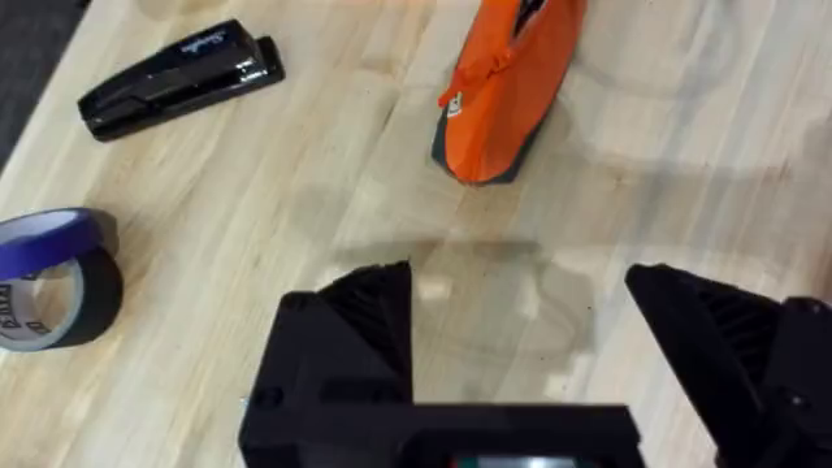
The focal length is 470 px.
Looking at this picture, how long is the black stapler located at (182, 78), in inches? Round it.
7 inches.
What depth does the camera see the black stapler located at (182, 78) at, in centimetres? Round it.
40 centimetres.
